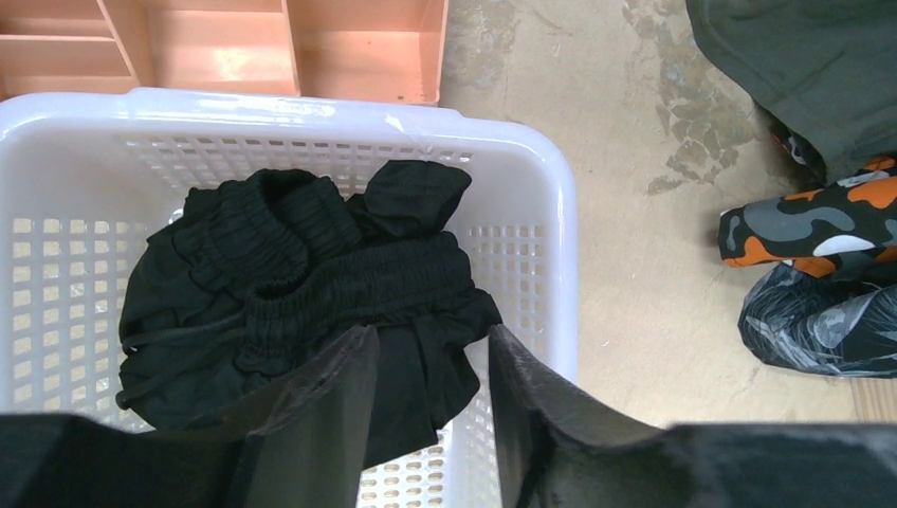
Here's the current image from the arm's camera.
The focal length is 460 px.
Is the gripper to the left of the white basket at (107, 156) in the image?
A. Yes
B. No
B.
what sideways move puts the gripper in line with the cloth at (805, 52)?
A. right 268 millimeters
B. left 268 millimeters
A.
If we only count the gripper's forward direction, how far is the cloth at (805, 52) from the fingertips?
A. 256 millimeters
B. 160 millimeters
A.
